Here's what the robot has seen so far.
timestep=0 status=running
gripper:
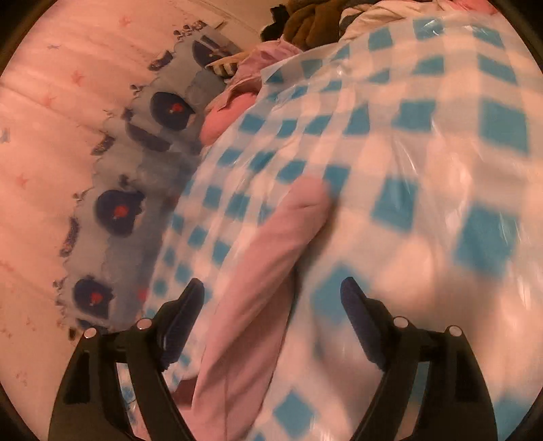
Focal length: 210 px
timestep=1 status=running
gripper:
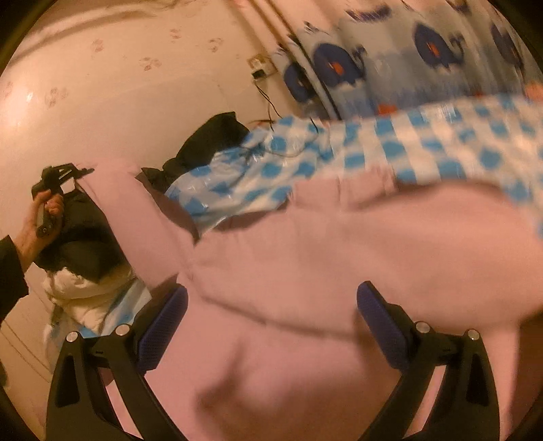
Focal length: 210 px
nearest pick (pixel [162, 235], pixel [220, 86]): Pixel [162, 235].
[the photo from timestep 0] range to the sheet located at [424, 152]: 6.1 inches.
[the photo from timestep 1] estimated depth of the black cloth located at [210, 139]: 24.3 inches.
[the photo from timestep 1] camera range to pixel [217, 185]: 22.4 inches.
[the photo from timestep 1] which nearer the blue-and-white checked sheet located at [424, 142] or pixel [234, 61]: The blue-and-white checked sheet located at [424, 142].
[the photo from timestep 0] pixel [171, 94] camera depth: 29.1 inches.
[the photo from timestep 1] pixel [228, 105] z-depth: 41.6 inches.
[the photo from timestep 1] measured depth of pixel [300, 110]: 35.5 inches.
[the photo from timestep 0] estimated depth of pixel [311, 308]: 8.0 inches.
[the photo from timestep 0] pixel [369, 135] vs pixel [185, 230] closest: Pixel [369, 135].
